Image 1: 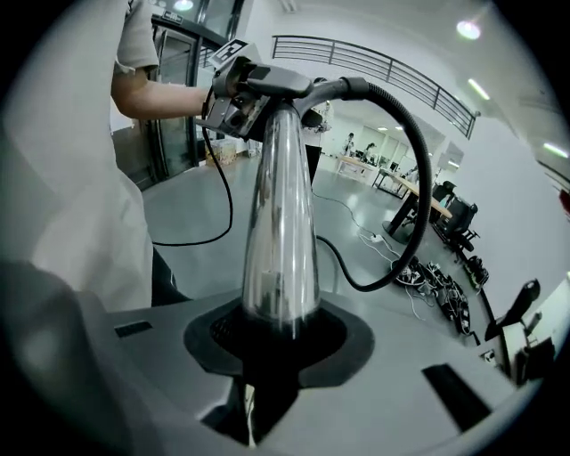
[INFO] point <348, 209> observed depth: 206 centimetres
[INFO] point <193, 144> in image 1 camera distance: 211 centimetres
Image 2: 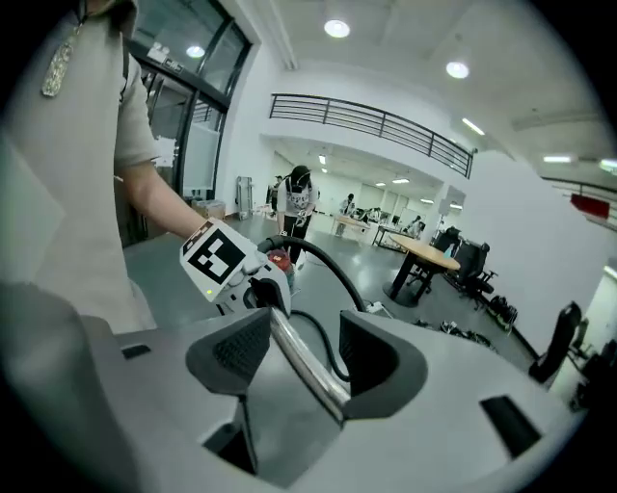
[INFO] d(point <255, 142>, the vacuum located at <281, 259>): 376 centimetres
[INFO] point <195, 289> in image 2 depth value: 121 centimetres
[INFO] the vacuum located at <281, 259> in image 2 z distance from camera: 128 centimetres
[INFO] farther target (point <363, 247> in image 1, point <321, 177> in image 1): Point <321, 177> in image 1
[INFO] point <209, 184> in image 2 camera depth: 283 centimetres
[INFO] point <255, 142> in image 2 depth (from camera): 342 centimetres
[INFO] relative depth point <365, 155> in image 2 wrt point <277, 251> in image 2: 217 centimetres
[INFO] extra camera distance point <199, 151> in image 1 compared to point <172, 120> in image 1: 86 centimetres
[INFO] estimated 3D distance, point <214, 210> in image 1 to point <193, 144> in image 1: 175 centimetres
